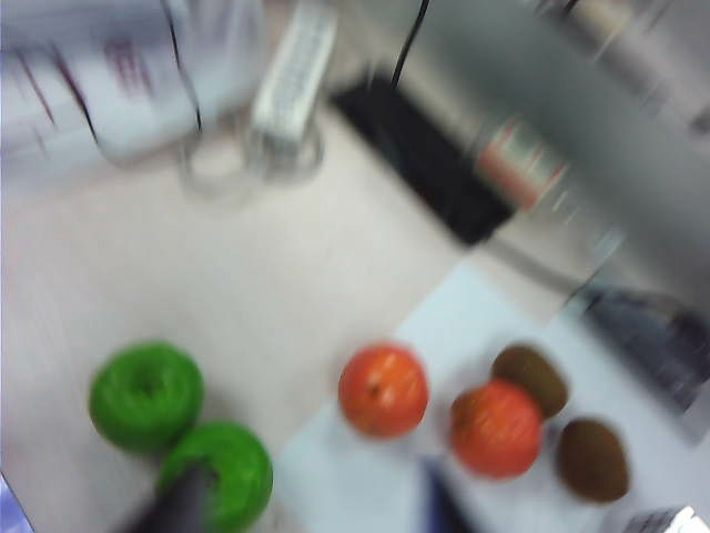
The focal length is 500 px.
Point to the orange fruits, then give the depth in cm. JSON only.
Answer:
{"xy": [383, 388], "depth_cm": 38.6}

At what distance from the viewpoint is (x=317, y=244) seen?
1.633 feet

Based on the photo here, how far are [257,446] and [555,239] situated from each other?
39.0cm

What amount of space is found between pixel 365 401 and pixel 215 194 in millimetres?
252

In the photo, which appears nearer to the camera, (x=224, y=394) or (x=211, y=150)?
(x=224, y=394)

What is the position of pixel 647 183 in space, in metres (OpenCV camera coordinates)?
(0.298, -0.085, 0.529)

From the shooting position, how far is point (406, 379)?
1.265 ft

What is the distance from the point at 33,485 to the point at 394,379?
0.275 metres

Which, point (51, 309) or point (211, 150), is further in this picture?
point (211, 150)

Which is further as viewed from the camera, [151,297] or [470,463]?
[151,297]

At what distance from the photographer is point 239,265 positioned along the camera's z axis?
1.547 ft

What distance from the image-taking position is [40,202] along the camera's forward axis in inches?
18.00

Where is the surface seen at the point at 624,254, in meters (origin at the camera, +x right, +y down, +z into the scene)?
(0.295, -0.011, 0.569)

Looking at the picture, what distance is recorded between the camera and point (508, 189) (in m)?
0.556

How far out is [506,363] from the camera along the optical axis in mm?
443

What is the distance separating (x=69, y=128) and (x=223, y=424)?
32.4 centimetres

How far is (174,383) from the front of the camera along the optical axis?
0.355m

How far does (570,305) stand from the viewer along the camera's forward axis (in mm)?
529

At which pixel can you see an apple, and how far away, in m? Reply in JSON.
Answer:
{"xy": [221, 473], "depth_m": 0.331}
